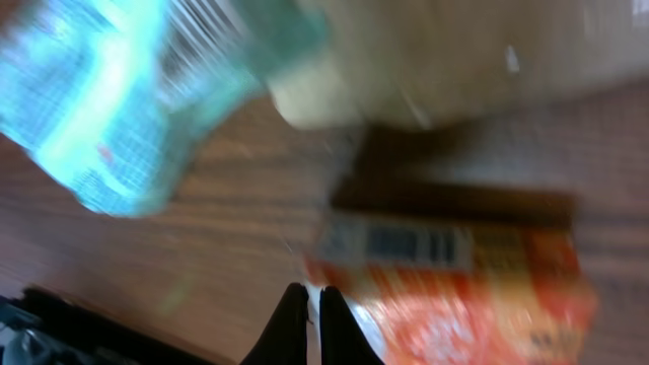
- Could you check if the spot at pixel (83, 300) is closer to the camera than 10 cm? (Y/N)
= N
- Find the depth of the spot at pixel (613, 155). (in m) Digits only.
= 0.08
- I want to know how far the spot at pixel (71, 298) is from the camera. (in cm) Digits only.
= 28
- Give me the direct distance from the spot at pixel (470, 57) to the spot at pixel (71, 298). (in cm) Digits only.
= 35
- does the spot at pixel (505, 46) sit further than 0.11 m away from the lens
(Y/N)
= N
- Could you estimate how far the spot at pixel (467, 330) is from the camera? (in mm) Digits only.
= 88
